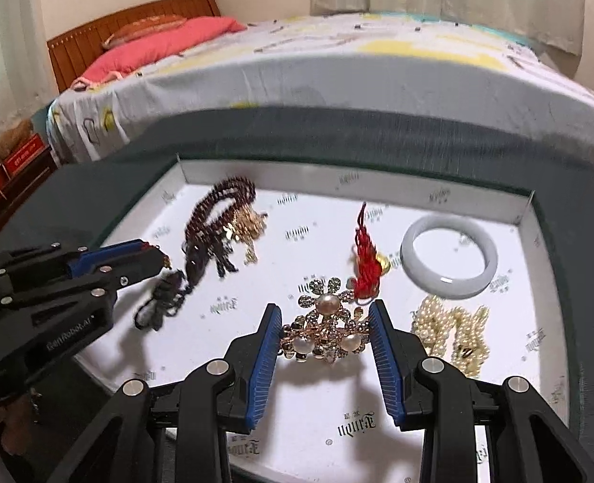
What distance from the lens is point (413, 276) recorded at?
0.174 meters

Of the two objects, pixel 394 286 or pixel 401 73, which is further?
pixel 401 73

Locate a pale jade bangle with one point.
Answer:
(449, 261)

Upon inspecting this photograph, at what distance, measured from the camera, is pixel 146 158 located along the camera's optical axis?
0.387 metres

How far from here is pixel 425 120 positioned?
1.170ft

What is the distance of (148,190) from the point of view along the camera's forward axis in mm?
250

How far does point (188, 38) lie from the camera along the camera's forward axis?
107.7 centimetres

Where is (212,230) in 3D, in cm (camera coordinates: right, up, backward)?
(-6.7, 0.9, -22.4)

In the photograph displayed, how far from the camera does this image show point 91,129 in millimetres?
788

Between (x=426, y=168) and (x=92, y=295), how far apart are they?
306mm

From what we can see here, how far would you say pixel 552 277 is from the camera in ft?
0.414

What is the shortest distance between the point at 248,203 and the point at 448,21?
1.729 m

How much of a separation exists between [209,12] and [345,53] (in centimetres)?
203.0

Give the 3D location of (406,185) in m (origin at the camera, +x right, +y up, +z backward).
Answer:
(0.083, 0.043, -0.210)

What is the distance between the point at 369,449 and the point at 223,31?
1715 mm

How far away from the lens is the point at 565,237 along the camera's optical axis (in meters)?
0.177

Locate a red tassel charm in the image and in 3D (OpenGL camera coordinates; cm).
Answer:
[364, 263], at (4.1, -1.4, -17.6)

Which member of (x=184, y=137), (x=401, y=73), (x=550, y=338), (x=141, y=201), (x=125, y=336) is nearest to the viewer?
(x=550, y=338)

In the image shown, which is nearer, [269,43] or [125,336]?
[125,336]
